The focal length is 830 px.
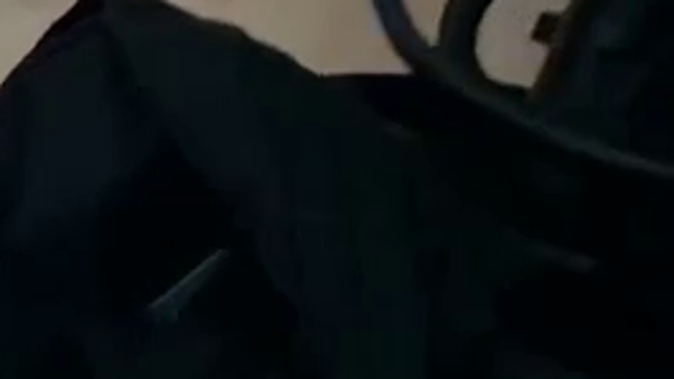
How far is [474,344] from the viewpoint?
0.07 metres

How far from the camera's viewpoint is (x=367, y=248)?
92 mm

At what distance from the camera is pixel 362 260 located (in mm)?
91

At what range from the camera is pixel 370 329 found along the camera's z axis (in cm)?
8.0

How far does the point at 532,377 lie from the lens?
68 millimetres

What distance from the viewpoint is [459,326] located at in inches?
3.01
